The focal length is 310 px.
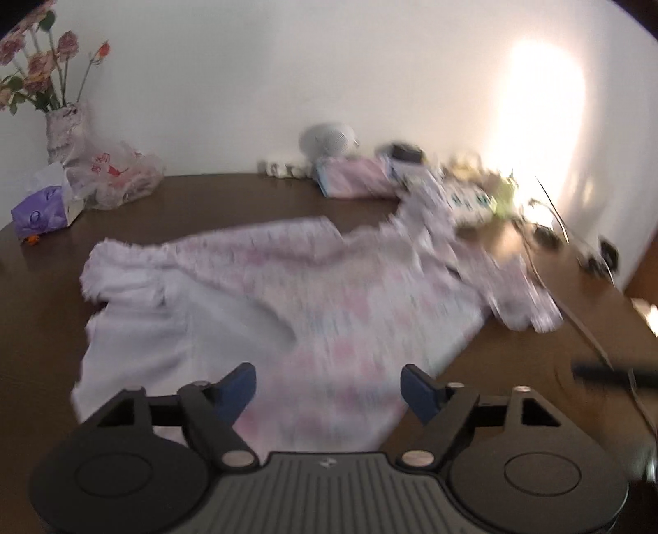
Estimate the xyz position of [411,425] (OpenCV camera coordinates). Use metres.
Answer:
(0.058, 0.094, 0.204)

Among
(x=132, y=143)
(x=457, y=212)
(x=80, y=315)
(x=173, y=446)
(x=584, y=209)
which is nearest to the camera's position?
(x=173, y=446)

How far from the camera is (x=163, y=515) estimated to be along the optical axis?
3.9 centimetres

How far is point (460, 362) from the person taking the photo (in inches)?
10.19

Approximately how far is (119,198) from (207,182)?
198 mm

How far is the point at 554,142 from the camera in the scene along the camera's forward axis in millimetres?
614

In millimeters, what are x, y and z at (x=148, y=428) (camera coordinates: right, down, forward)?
(-48, 35, 65)

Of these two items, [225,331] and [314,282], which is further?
[314,282]

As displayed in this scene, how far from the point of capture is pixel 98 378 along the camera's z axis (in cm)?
19.4

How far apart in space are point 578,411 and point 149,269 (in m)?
0.47

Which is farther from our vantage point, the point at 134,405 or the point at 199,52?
the point at 199,52

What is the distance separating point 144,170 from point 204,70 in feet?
0.87

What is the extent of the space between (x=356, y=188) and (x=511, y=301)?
0.36m

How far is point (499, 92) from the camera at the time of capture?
0.55m

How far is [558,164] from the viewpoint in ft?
2.14

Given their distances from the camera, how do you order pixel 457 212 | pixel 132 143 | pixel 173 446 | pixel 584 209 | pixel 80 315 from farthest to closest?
1. pixel 584 209
2. pixel 132 143
3. pixel 457 212
4. pixel 80 315
5. pixel 173 446

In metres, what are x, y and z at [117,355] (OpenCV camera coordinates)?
(-0.183, 0.051, 0.215)

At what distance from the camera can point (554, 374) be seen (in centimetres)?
24.7

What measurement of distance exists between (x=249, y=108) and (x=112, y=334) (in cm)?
57.6

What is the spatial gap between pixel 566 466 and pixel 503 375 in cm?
23.1

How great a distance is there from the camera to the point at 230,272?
1.065ft

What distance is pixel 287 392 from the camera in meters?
0.21

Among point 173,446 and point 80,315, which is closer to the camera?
point 173,446
